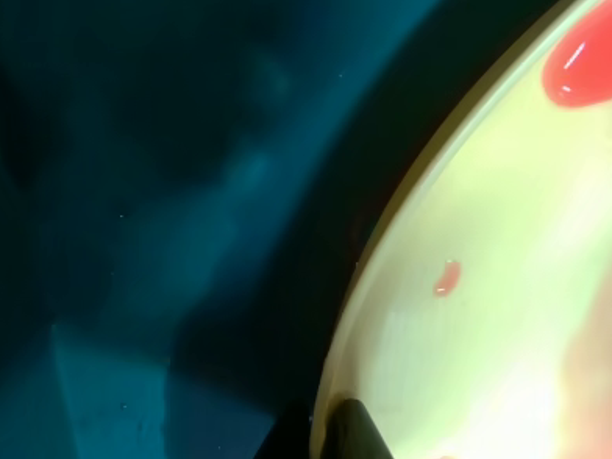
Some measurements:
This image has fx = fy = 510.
Input: quick q: the spot at column 508, row 227 farther from cam than the spot at column 72, row 53?
(A) No (B) Yes
Output: (B)
Input: Give the depth of the spot at column 486, row 38 relative to the camera.
(A) 0.024 metres (B) 0.070 metres (C) 0.041 metres
Output: (B)
Input: Depth to the spot at column 417, row 74, please.
(A) 0.033 metres (B) 0.071 metres
Output: (B)
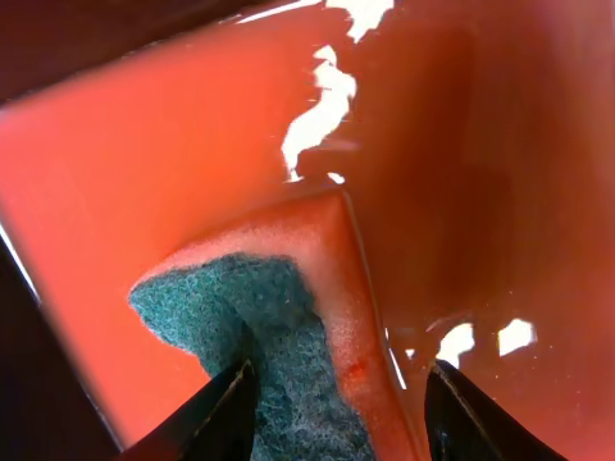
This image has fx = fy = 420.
Input: quick q: the spot at column 132, row 369 farther from cam than the spot at column 449, row 436?
(A) Yes (B) No
Output: (A)
Input: Give the depth of the spot at column 39, row 357 relative to the camera.
(A) 0.129 metres (B) 0.081 metres
Output: (A)
Input: Depth to the spot at column 487, row 121, please.
(A) 0.053 metres (B) 0.088 metres
Output: (B)
